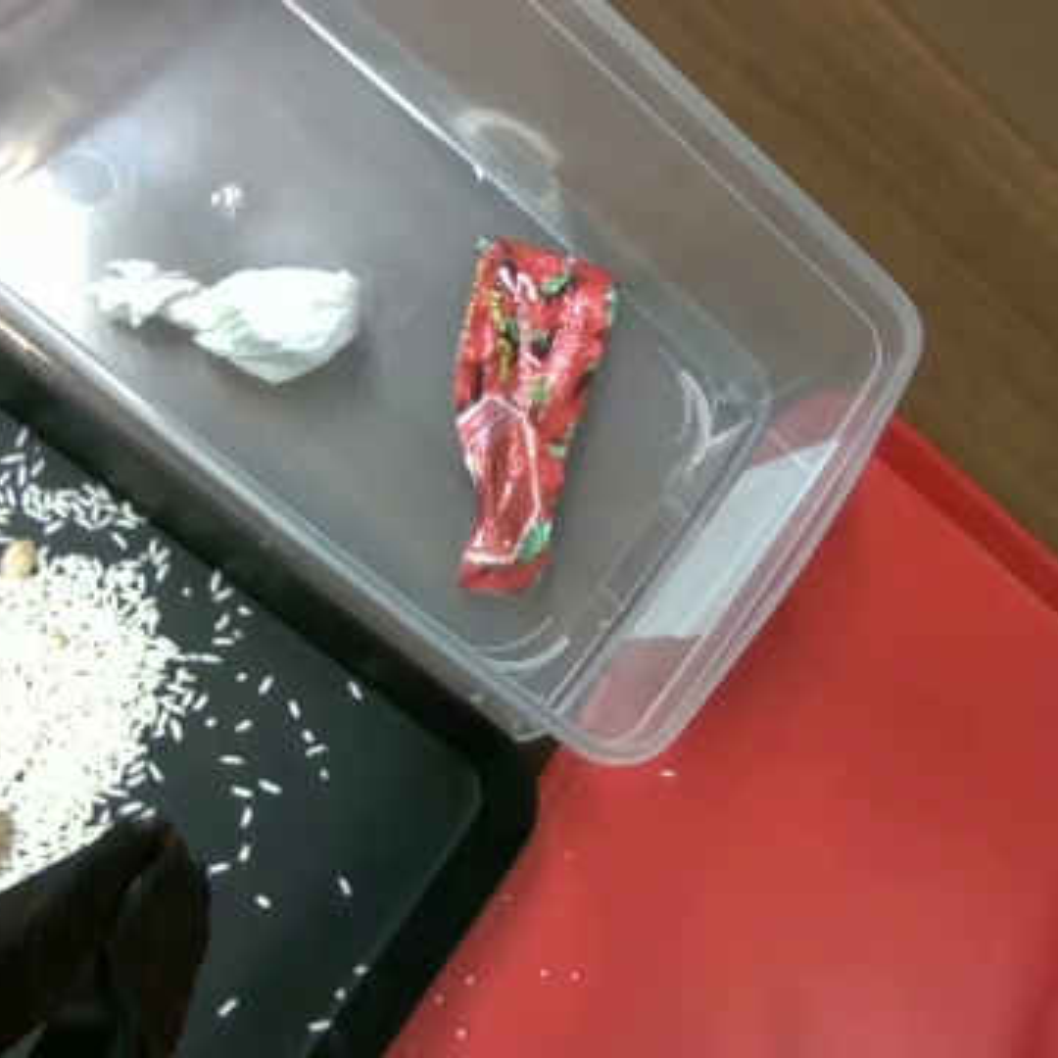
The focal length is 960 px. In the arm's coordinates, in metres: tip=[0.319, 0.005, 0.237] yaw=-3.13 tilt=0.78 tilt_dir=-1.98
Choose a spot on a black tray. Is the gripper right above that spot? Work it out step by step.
Black tray: pixel (412, 824)
Spot straight below the gripper: (379, 794)
Gap right in the image ≈ 0.012 m
Gap up in the image ≈ -0.009 m
Image right, in the arm's axes = (cos(yaw), sin(yaw)) = (cos(-3.13), sin(-3.13)) = (-1.000, -0.012)
Image up, in the arm's axes = (-sin(yaw), cos(yaw)) = (0.012, -1.000)
Move = gap right × image right + gap up × image up = 0.012 × (-1.000, -0.012) + (-0.009) × (0.012, -1.000) = (-0.012, 0.009) m
Target = tip + move = (0.319, 0.005) + (-0.012, 0.009) = (0.307, 0.014) m
Distance to move = √((-0.012)² + 0.009²) = 0.015 m
Lined up (within 0.02 m)? 0.015 < 0.02, so yes
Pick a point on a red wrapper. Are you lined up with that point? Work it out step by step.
Red wrapper: pixel (545, 295)
Spot straight below the gripper: (379, 794)
Gap right in the image ≈ 0.045 m
Gap up in the image ≈ 0.184 m
Image right, in the arm's axes = (cos(yaw), sin(yaw)) = (cos(-3.13), sin(-3.13)) = (-1.000, -0.012)
Image up, in the arm's axes = (-sin(yaw), cos(yaw)) = (0.012, -1.000)
Move = gap right × image right + gap up × image up = 0.045 × (-1.000, -0.012) + 0.184 × (0.012, -1.000) = (-0.043, -0.185) m
Target = tip + move = (0.319, 0.005) + (-0.043, -0.185) = (0.276, -0.180) m
Distance to move = √((-0.043)² + (-0.185)²) = 0.190 m
Lined up (within 0.02 m)? 0.190 ≥ 0.02, so no
